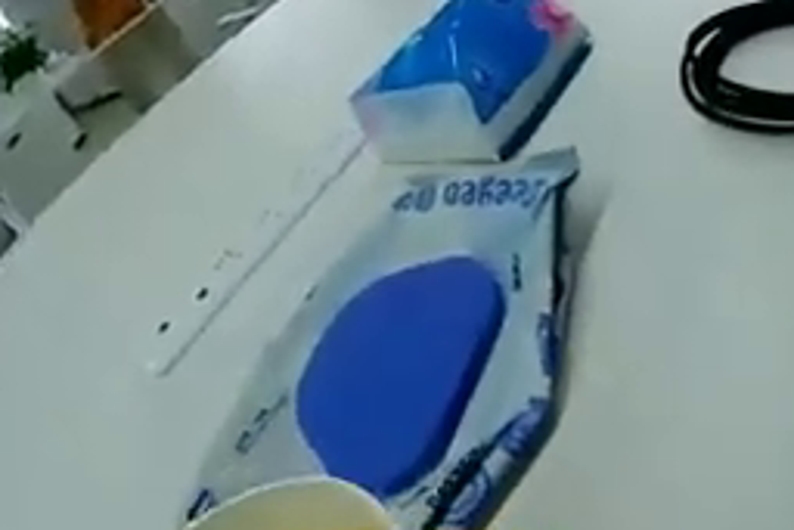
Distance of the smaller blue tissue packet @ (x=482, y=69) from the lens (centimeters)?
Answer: 36.8 cm.
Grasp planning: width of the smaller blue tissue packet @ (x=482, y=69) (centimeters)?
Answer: 9.0 cm.
